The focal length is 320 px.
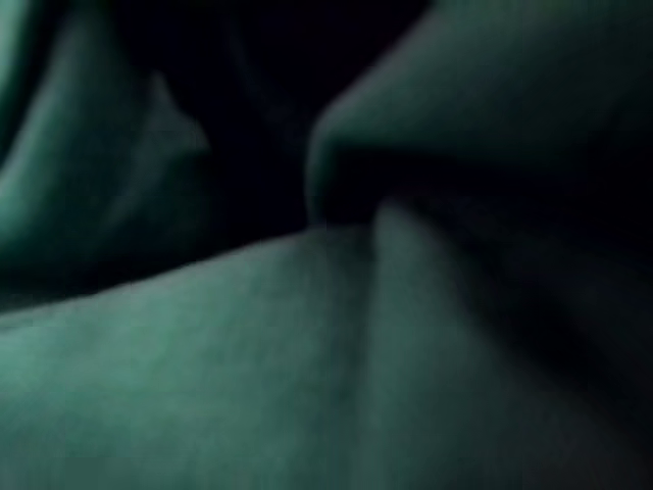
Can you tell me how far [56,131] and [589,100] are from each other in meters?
0.11

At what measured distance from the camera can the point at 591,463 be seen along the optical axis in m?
0.05

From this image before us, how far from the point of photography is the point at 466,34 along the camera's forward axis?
0.135 feet

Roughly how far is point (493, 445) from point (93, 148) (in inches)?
4.26

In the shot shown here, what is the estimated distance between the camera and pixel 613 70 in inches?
1.54

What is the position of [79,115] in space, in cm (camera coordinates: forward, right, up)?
(8.2, -6.5, 3.8)

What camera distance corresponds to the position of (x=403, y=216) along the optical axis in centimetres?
5.9

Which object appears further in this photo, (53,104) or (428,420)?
(53,104)

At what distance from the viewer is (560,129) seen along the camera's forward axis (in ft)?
0.15

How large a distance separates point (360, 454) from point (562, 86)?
55 mm

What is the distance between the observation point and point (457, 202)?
58mm

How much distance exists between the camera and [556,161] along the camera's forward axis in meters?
0.05

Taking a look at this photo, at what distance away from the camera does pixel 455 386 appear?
0.04m

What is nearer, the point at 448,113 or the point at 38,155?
the point at 448,113

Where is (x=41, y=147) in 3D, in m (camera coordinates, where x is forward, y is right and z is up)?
(0.079, -0.072, 0.029)

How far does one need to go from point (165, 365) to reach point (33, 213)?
0.06 metres

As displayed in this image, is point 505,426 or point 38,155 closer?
point 505,426

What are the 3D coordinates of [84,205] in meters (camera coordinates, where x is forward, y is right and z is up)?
(0.083, -0.064, 0.015)

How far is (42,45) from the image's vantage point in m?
0.08
